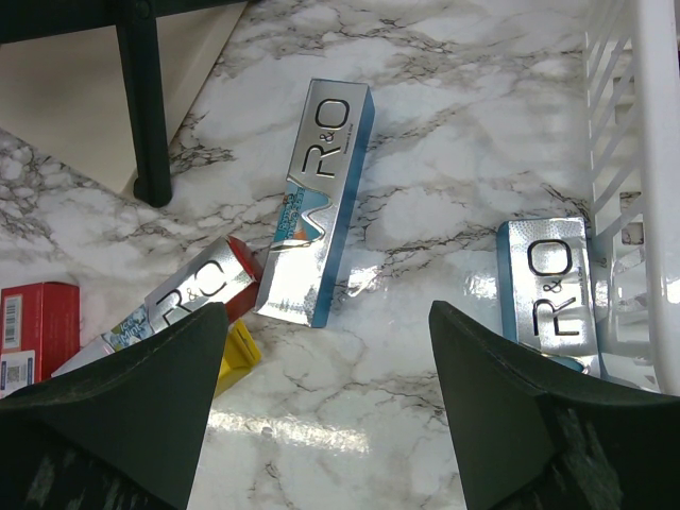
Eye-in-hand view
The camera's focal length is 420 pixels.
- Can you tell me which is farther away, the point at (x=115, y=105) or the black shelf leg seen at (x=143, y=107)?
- It's the point at (x=115, y=105).
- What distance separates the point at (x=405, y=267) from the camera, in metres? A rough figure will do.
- It's about 0.32 m away.
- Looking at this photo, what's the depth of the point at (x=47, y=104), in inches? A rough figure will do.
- 16 in or so.
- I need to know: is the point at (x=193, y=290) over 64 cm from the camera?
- No
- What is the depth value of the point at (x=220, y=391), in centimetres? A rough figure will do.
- The camera is 33 cm from the point at (x=220, y=391).
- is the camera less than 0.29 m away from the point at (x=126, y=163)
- No
